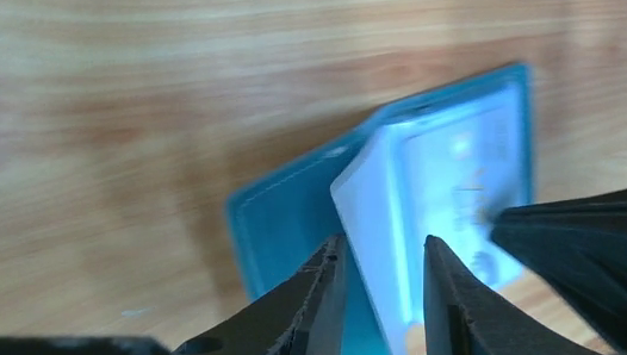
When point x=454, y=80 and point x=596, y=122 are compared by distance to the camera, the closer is point x=454, y=80.
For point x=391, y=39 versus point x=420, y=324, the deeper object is point x=420, y=324.
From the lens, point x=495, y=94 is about 0.211 meters away.
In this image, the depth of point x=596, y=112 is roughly 0.259 meters.
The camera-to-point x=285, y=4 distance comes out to 0.176 meters.
